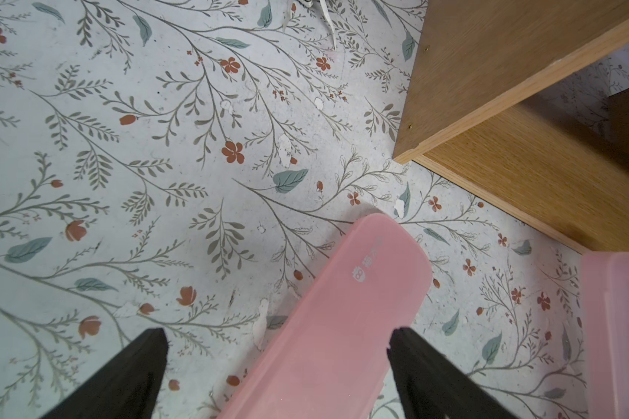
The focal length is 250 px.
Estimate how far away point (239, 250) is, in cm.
18.1
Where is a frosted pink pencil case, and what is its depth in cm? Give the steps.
Location: (315, 377)
Edges: (291, 313), (383, 378)
Size in the image = sqrt((383 - 291)**2 + (378 - 313)**2) = 113 px
Real size ~ 8.5 cm
Depth = focal length * real size / size in the image = 250 * 8.5 / 113 = 18.8 cm
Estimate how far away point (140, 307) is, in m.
0.16
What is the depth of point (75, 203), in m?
0.16
